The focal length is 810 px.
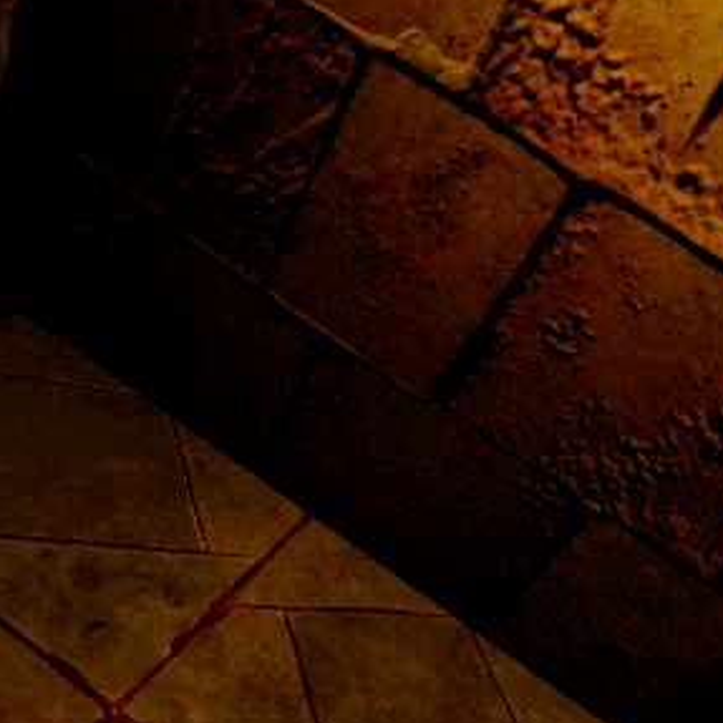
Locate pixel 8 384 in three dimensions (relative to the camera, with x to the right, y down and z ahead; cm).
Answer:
(-101, 7, 229)

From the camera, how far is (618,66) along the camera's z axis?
69.5 inches

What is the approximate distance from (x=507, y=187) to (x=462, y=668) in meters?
1.23

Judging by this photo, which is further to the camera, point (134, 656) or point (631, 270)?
point (631, 270)

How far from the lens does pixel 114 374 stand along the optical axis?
2.53 m

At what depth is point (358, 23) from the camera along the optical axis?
1943mm

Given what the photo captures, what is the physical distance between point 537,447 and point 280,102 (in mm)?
1028

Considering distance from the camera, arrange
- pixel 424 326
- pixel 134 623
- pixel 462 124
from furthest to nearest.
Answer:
pixel 424 326, pixel 462 124, pixel 134 623

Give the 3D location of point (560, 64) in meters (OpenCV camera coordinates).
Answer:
(0.39, -0.56, 1.80)

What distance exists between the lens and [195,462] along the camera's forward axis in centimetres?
236

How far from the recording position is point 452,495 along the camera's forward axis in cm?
218

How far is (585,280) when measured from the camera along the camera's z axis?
1895mm

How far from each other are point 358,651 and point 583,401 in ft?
2.76

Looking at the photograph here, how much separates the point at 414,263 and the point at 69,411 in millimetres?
1066

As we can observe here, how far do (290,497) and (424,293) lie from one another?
29.8 inches

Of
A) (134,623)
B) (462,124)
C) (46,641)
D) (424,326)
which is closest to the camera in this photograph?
(46,641)

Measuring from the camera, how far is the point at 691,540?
1.95m

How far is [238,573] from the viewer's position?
206cm

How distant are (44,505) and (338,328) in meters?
0.88

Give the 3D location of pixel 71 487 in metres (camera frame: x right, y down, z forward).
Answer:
(-0.76, 0.34, 2.06)

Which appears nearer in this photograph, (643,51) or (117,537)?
(643,51)

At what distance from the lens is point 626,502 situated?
78.5 inches

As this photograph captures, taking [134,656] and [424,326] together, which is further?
[424,326]
